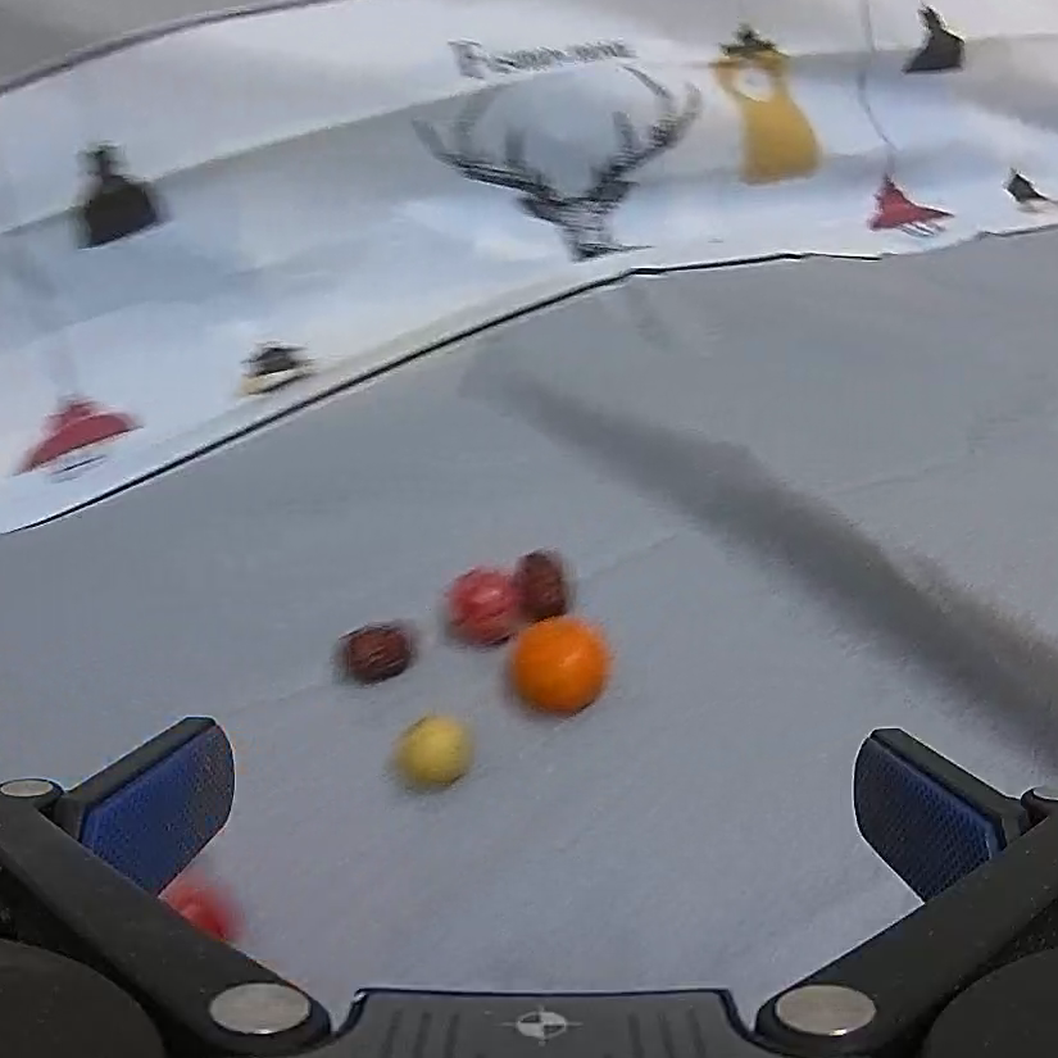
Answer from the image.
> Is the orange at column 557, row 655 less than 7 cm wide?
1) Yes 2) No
1)
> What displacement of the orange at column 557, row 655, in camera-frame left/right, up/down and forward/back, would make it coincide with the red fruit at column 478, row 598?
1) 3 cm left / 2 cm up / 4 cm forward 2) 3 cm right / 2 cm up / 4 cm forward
1)
